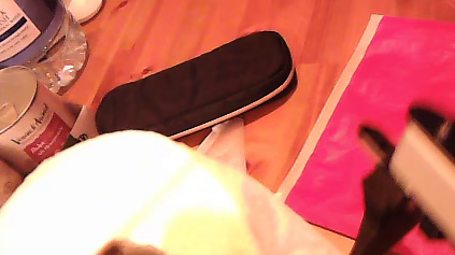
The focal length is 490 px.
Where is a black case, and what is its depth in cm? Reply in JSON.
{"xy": [196, 83], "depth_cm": 54.7}
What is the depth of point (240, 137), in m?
0.538
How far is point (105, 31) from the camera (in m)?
0.746
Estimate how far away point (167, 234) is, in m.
0.108
